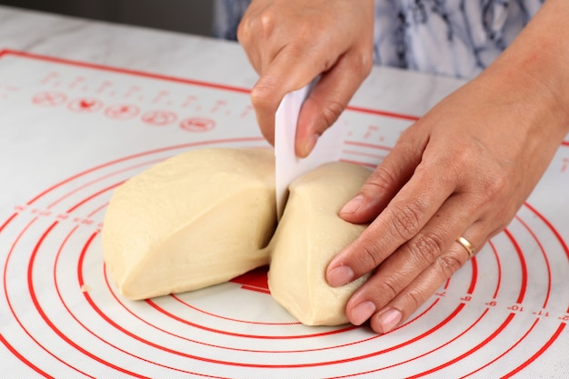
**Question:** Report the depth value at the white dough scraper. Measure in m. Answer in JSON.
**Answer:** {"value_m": 0.621}

